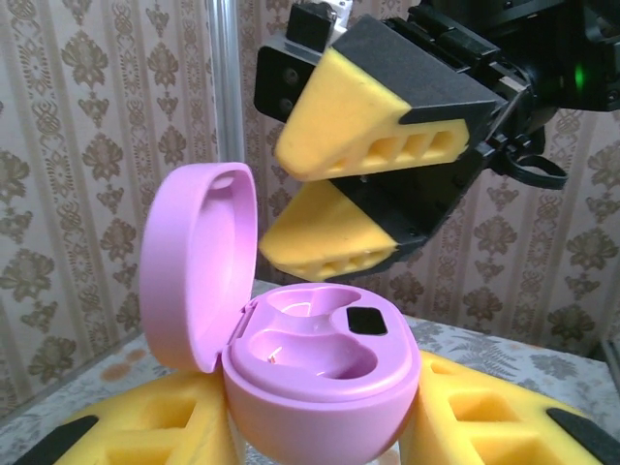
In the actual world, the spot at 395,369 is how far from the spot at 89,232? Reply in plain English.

About 24.3 inches.

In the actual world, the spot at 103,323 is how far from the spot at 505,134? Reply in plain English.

About 25.5 inches.

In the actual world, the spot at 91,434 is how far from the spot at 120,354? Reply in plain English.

About 24.3 inches.

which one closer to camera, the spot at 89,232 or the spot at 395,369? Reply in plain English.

The spot at 395,369, it seems.

